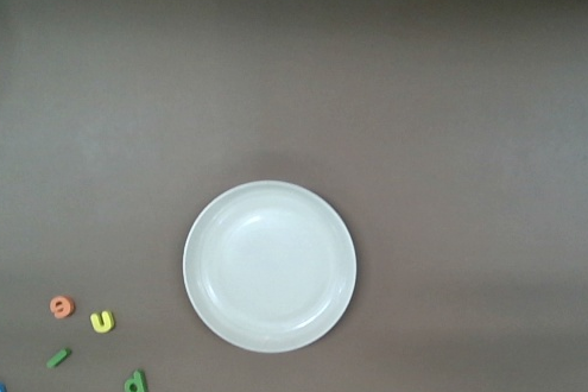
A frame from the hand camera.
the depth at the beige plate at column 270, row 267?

0.547 m

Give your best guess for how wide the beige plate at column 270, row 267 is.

0.200 m

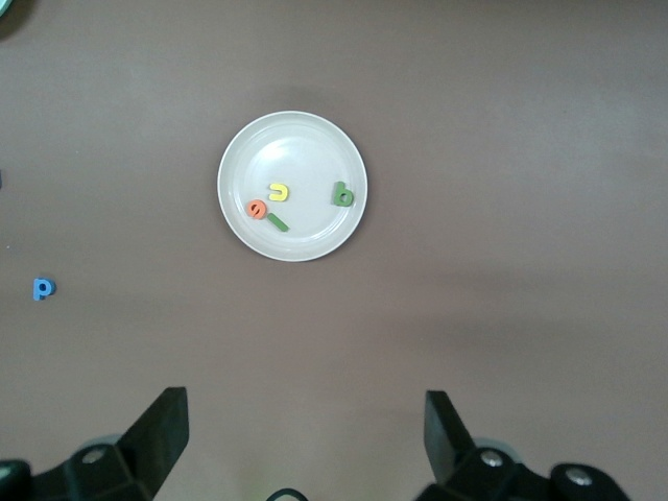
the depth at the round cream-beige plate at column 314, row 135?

0.540 m

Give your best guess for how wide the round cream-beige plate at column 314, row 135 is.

0.200 m

